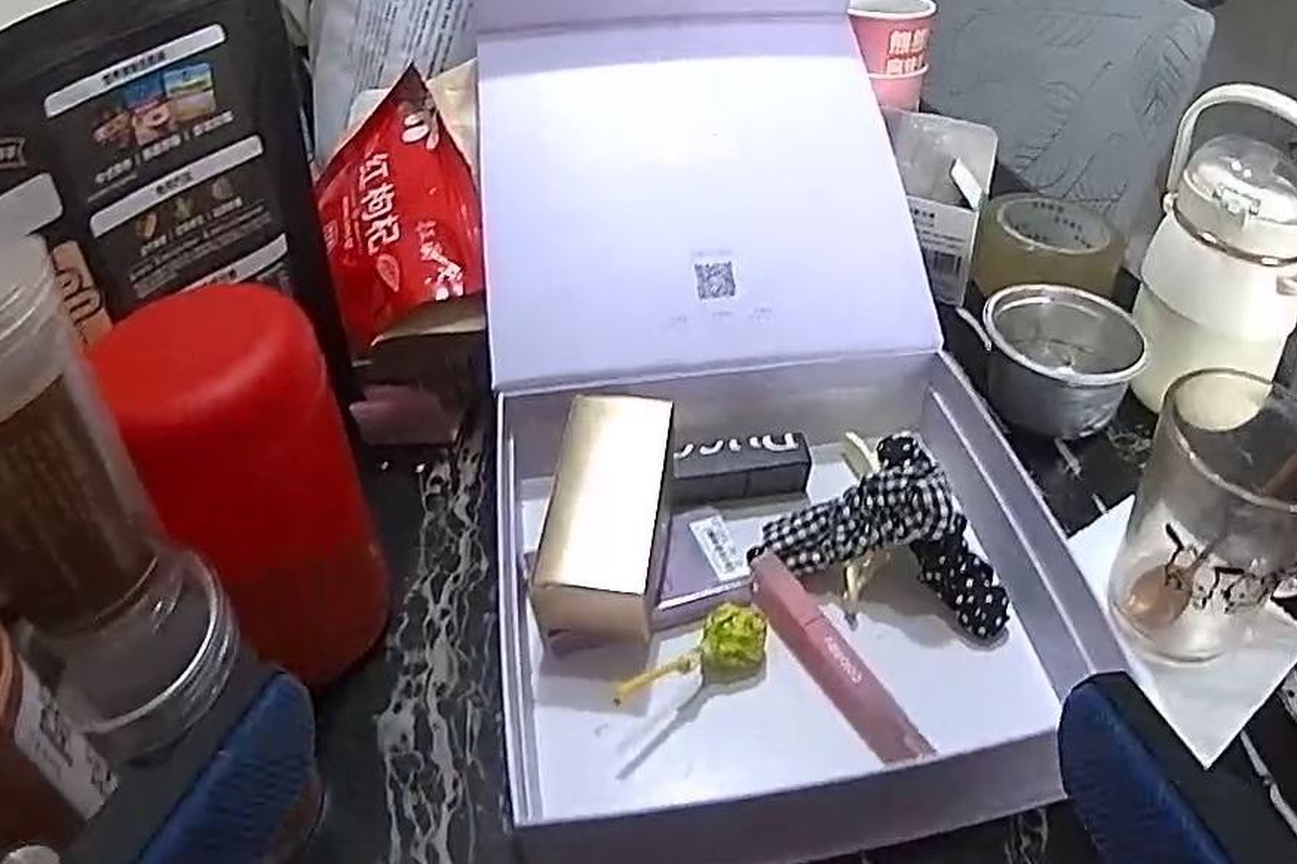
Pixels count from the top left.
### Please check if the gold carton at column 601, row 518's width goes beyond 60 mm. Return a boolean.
False

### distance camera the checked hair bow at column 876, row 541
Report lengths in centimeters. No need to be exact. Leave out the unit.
37

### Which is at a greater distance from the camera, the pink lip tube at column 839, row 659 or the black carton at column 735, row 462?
black carton

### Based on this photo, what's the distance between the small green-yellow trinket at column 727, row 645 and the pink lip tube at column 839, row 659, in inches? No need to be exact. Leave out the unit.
2

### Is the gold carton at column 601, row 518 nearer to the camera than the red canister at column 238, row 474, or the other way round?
red canister

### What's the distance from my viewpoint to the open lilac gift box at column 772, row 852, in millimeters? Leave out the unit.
287

